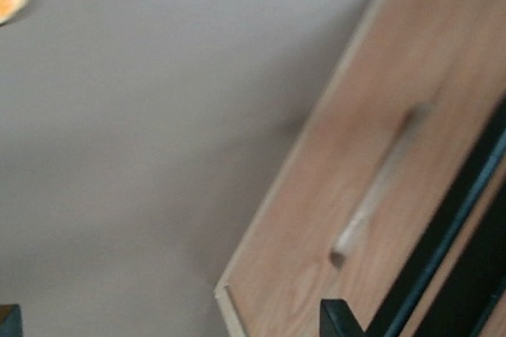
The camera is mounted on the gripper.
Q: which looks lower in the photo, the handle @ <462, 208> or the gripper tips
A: The gripper tips
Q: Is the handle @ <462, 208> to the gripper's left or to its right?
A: Right
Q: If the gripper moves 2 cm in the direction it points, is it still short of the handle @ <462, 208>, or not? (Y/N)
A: Y
